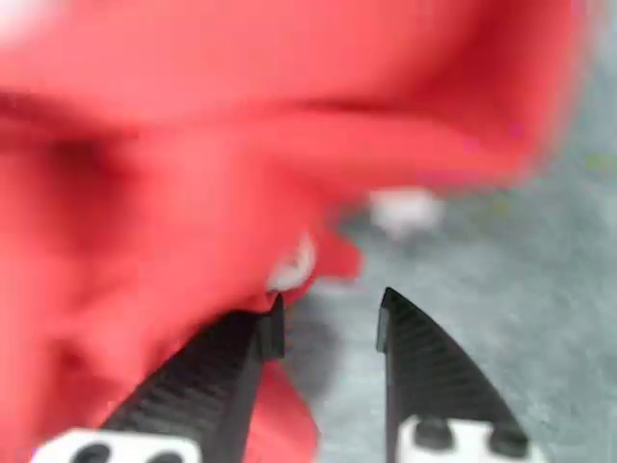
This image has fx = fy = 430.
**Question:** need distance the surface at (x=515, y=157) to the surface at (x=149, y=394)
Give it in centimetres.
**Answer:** Approx. 9.5 cm.

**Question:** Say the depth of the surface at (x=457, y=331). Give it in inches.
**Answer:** Approx. 6.0 in.

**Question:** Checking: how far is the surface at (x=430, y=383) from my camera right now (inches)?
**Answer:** Approx. 3.6 in.

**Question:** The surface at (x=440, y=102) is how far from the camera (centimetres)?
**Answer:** Approx. 9.9 cm.

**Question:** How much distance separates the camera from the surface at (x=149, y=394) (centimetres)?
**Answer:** Approx. 8.9 cm.

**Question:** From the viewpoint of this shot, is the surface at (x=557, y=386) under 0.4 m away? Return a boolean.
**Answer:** True

